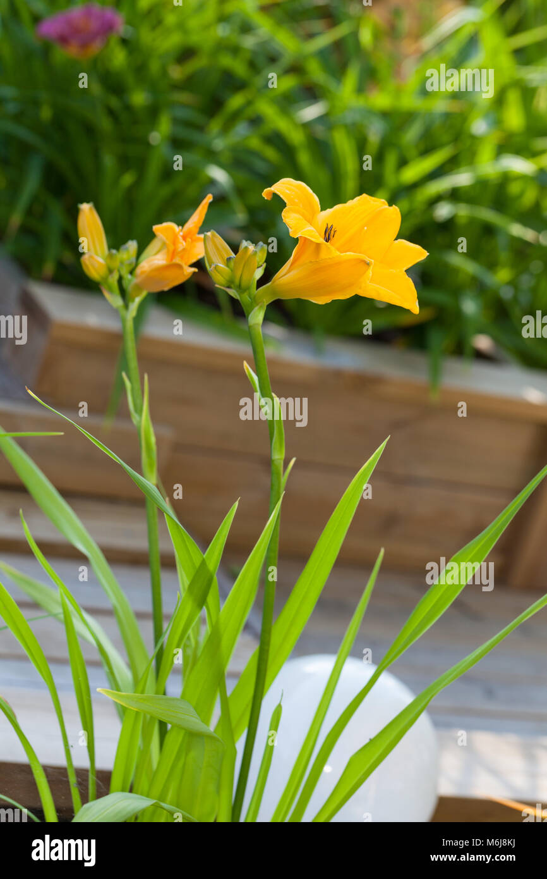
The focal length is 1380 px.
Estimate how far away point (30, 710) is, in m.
0.990
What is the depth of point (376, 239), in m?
0.680
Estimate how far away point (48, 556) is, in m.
1.333
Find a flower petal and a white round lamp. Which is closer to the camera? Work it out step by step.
Flower petal: pixel (319, 279), depth: about 66.4 cm
White round lamp: pixel (375, 711), depth: about 88.9 cm
Compare the depths: 66.4 < 88.9
Closer to the camera: flower petal
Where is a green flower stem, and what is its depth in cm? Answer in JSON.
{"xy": [270, 560], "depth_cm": 69.5}
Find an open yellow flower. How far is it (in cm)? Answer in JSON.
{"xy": [342, 250], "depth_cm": 68.3}
